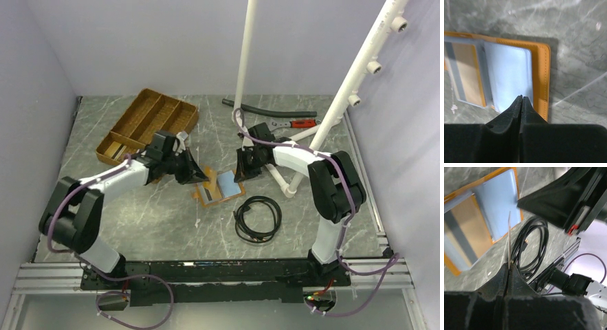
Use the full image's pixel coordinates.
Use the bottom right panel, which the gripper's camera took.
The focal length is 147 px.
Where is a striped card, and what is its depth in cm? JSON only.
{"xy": [462, 231], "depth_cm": 18.1}
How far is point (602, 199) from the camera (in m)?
0.164
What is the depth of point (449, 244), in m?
0.175
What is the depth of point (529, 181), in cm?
26.7
